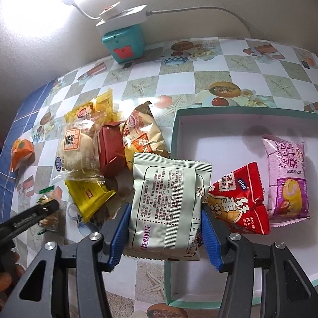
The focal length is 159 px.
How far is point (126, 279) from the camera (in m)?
0.16
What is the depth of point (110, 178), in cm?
21.8
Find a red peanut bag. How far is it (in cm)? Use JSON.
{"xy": [240, 199], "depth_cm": 13.4}
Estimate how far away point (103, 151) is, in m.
0.19
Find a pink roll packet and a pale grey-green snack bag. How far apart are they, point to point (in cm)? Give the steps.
Pink roll packet: at (289, 181), depth ≈ 12.3 cm
Pale grey-green snack bag: at (168, 204), depth ≈ 10.5 cm
Gap across the image ≈ 12.5 cm
Depth gap = 12.3 − 10.5 = 1.8 cm
Distance = √(gap across the image² + depth gap²) = √(12.5² + 1.8²) = 12.6 cm
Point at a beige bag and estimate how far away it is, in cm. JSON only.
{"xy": [142, 135], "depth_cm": 18.8}
